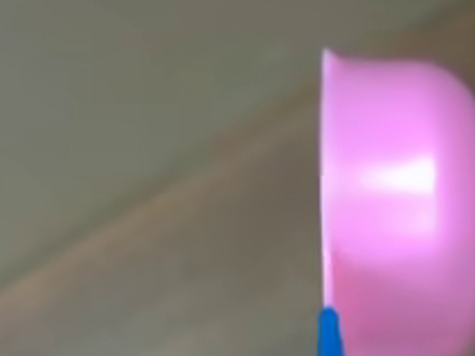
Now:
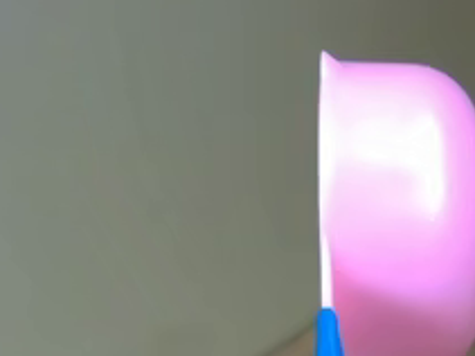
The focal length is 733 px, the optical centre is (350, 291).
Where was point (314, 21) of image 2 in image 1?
out of view
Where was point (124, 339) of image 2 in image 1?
out of view
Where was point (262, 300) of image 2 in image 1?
out of view
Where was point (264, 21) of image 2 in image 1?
out of view
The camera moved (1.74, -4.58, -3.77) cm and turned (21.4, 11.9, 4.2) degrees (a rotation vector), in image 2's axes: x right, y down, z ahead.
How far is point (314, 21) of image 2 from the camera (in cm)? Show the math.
Match in image 1: out of view, so can't triangulate
Estimated depth ≈ 45.1 cm
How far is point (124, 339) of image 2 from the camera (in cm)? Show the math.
Match in image 1: out of view, so can't triangulate
Estimated depth ≈ 53.1 cm
